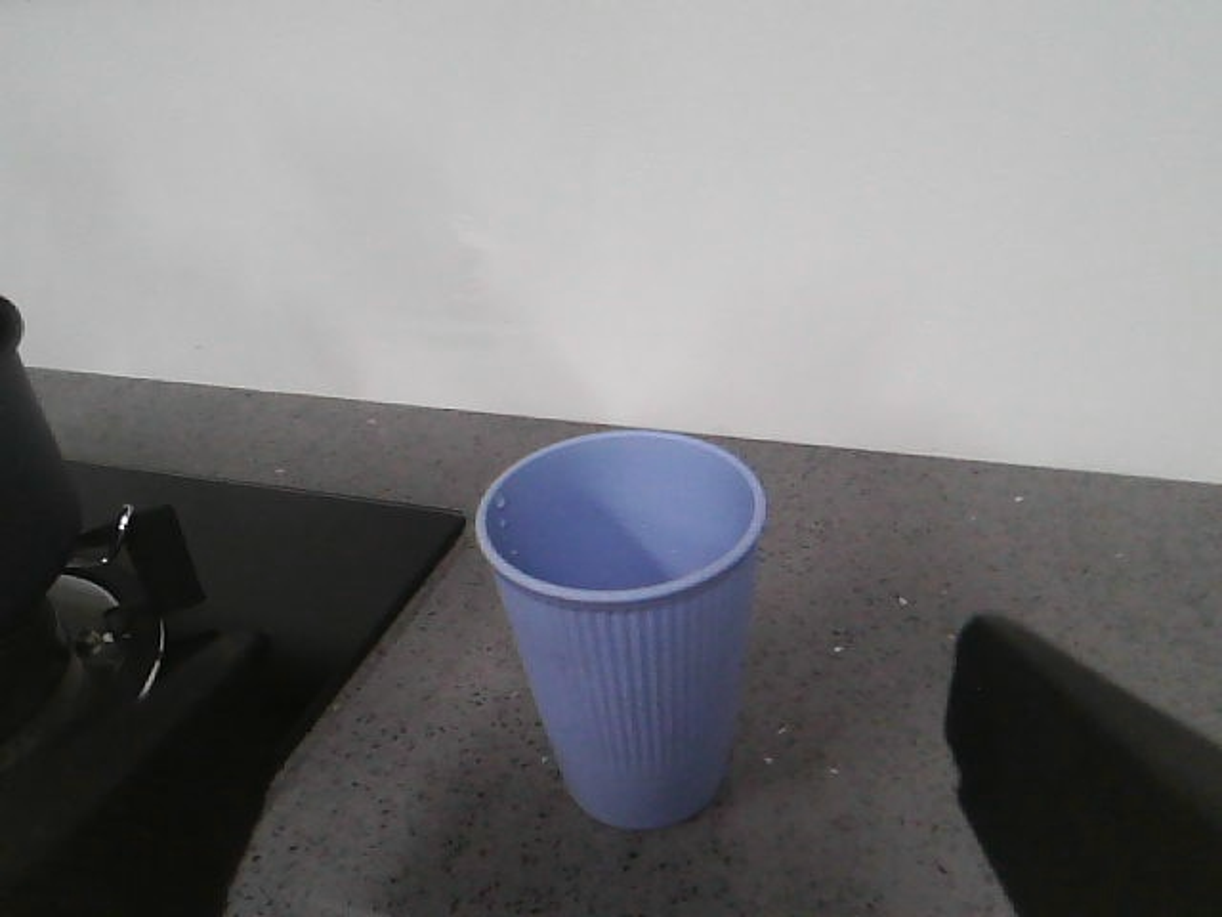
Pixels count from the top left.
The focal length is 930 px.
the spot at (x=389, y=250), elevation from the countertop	9.4 cm
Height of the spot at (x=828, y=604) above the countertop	0.0 cm
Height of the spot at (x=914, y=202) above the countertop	12.6 cm
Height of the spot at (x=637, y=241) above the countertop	10.4 cm
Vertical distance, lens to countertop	26.0 cm
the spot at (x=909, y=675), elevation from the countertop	0.0 cm
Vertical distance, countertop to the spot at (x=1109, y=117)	16.2 cm
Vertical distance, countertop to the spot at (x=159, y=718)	19.9 cm
